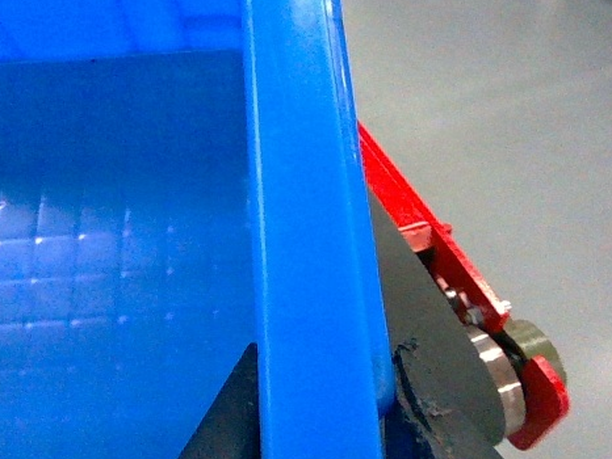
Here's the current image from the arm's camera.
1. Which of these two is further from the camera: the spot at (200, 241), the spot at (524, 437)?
the spot at (524, 437)
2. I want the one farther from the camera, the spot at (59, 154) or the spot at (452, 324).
the spot at (452, 324)
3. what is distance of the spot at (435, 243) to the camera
0.514 meters
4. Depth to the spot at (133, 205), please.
0.253 meters
